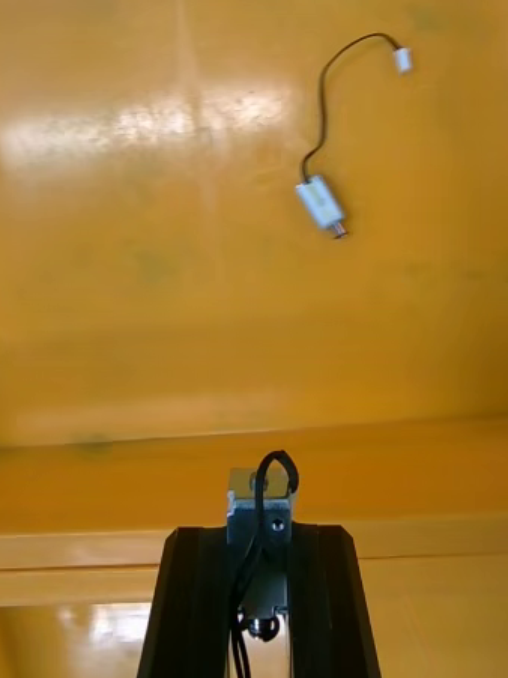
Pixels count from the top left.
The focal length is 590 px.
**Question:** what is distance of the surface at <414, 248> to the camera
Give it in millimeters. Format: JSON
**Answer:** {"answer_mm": 244}

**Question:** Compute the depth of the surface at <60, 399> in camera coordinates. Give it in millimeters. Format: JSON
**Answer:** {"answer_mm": 290}

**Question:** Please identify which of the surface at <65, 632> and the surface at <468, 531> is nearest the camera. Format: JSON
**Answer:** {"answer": "surface at <468, 531>"}

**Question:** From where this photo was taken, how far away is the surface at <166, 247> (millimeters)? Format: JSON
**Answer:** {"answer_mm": 260}

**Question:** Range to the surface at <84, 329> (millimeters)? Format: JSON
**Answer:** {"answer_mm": 277}

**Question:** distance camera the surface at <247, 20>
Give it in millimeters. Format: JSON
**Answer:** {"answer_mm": 225}

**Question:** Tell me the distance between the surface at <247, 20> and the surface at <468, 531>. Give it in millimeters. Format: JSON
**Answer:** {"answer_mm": 209}

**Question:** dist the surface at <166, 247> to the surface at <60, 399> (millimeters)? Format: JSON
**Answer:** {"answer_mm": 93}

